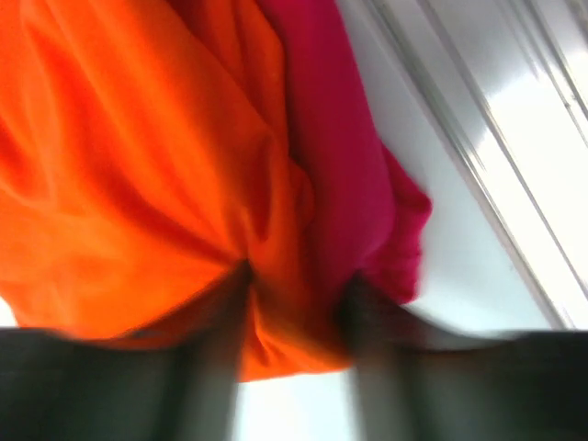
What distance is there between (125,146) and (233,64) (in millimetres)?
45

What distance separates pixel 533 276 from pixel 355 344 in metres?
0.085

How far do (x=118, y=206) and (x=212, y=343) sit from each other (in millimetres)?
77

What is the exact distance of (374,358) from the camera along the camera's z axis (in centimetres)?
6.8

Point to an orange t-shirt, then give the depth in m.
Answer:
[138, 165], 0.120 m

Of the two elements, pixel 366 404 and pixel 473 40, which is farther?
pixel 473 40

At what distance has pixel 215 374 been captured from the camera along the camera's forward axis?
7.3 cm

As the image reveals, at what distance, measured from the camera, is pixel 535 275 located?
0.134 metres

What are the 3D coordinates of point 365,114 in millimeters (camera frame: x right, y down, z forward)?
(22, -36, 117)

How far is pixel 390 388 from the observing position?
0.057 meters

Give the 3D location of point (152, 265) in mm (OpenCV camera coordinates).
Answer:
(-55, 16, 135)

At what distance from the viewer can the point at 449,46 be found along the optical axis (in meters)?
0.115

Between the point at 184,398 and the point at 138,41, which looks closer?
the point at 184,398

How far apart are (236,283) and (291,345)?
0.030 m

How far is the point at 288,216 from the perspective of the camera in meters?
0.113

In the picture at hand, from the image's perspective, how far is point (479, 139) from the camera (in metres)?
0.123

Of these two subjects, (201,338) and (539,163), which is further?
(539,163)

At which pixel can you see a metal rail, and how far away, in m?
(478,156), 0.125 m

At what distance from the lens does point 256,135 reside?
4.30 inches
